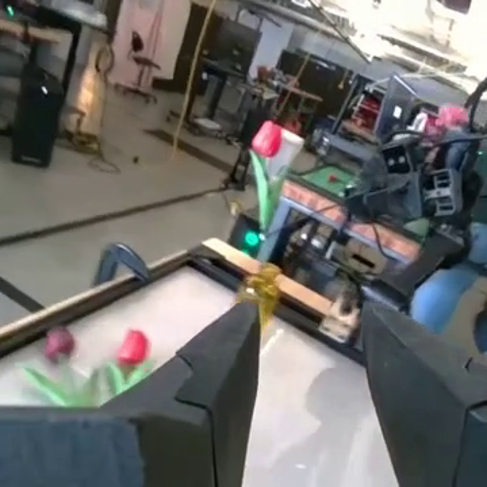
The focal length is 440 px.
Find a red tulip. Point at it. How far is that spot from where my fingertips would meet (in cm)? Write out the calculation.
Where the fingertips would meet: at (316, 323), depth ≈ 11.0 cm
Red tulip: at (133, 352), depth ≈ 54.1 cm
Forward = object depth − fingertip depth = 54.1 − 11.0 = 43.1 cm
Right of the fingertips ≈ -18.7 cm
Down from the fingertips ≈ 11.1 cm
Straight-line distance = √(forward² + right² + down²) = √(43.1² + (-18.7)² + 11.1²) = 48.3 cm
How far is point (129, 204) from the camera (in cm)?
316.0
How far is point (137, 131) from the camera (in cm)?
493.6
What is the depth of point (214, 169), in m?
4.780
